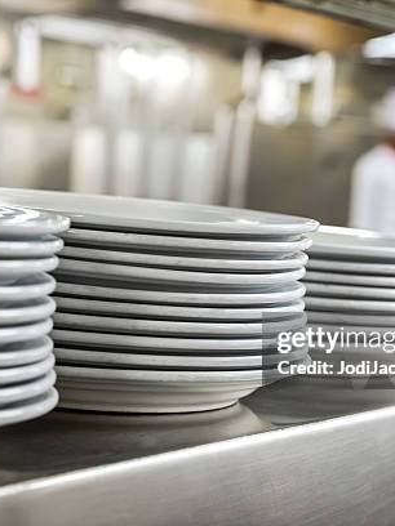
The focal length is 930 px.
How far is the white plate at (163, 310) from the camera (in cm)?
73.1
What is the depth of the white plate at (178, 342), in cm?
73.4
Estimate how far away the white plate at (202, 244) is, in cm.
72.7
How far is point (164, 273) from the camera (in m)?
0.723
